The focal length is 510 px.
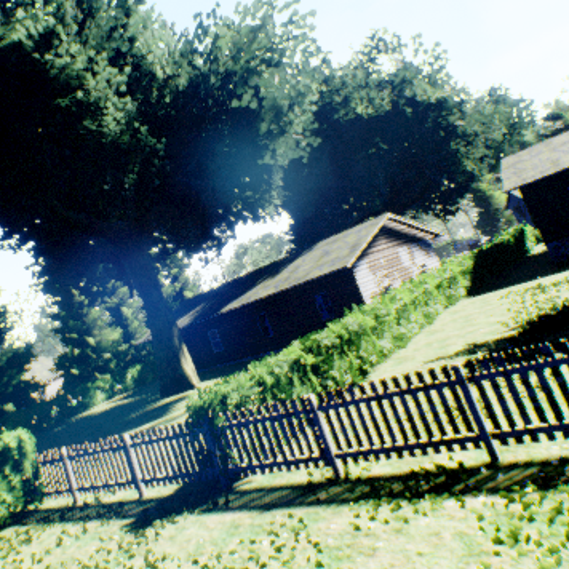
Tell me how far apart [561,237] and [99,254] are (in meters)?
26.5

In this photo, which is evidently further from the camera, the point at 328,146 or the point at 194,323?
the point at 328,146

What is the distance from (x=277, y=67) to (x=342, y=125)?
69.4 feet

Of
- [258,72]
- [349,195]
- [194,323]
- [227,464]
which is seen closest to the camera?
[227,464]

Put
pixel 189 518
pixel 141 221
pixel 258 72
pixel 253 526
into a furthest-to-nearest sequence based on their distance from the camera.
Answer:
pixel 141 221, pixel 258 72, pixel 189 518, pixel 253 526

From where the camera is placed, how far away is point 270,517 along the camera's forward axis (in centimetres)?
849

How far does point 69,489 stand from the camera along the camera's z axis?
1311cm

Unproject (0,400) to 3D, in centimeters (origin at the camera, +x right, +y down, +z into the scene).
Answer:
(-2453, 984, 4212)

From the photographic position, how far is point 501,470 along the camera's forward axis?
7703 millimetres

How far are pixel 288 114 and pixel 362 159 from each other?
58.5ft

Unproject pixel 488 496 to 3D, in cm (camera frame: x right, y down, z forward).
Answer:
(241, 252, 712)

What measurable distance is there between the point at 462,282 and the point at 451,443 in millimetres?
21626

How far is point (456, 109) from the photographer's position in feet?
142

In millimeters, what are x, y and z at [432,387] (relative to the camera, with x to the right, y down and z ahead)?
(2107, 1453, 8298)

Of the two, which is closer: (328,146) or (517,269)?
(517,269)

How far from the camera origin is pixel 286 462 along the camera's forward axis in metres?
9.76

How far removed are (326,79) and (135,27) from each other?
19.6m

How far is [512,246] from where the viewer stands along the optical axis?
40135mm

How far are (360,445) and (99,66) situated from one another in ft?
63.3

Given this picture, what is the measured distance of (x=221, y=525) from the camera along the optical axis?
877 centimetres

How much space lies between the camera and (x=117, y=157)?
71.0 ft

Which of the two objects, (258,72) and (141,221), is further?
(141,221)

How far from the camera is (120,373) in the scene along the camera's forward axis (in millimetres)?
44090
